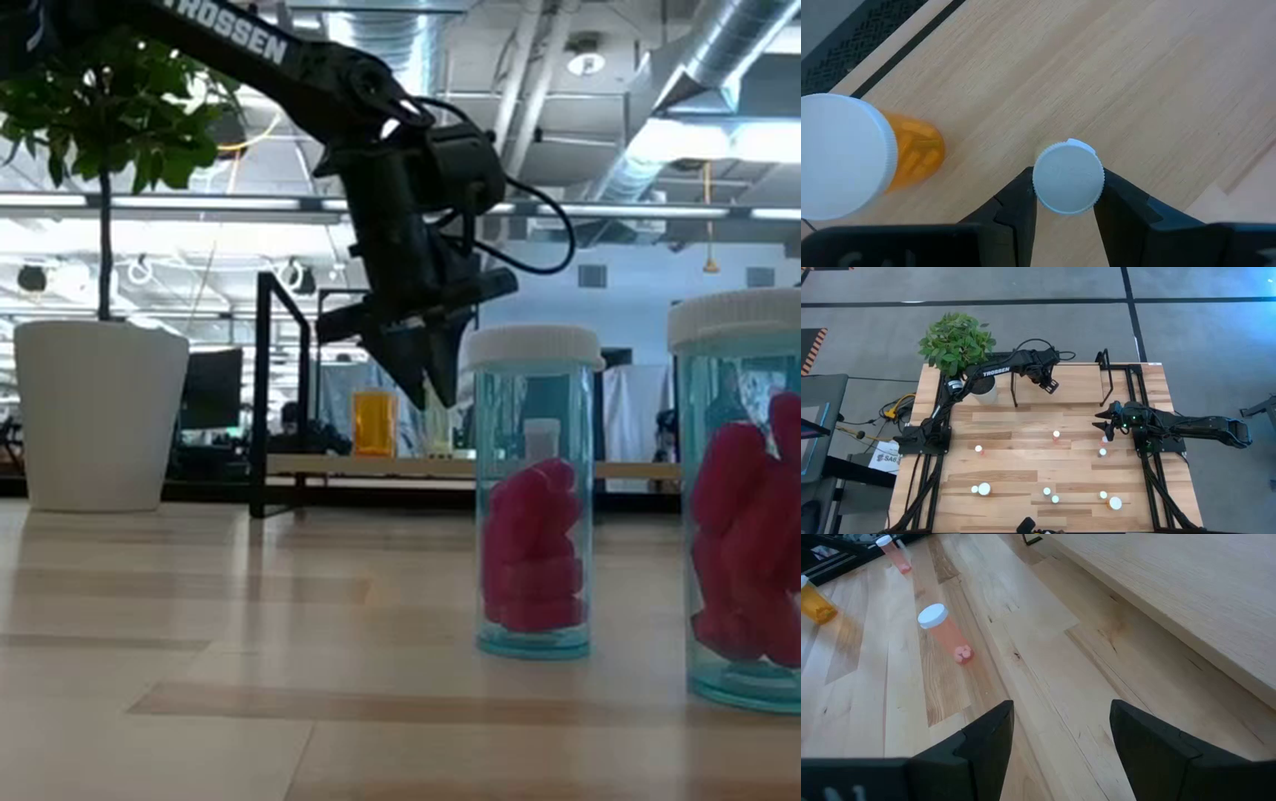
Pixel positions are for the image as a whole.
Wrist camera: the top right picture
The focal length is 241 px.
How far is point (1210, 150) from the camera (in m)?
0.156
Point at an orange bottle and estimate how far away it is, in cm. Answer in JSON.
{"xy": [913, 151], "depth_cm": 12.1}
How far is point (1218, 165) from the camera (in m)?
0.156
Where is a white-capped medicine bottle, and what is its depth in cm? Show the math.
Pixel: (1068, 178)
Edges: (1057, 142), (1079, 212)
Span in pixels = √((1079 − 1057)² + (212 − 142)²) = 73 px
True span ≈ 2.8 cm
Depth = focal length × true span ÷ span in pixels = 241 × 2.8 ÷ 73 = 9.2 cm
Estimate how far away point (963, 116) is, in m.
0.152
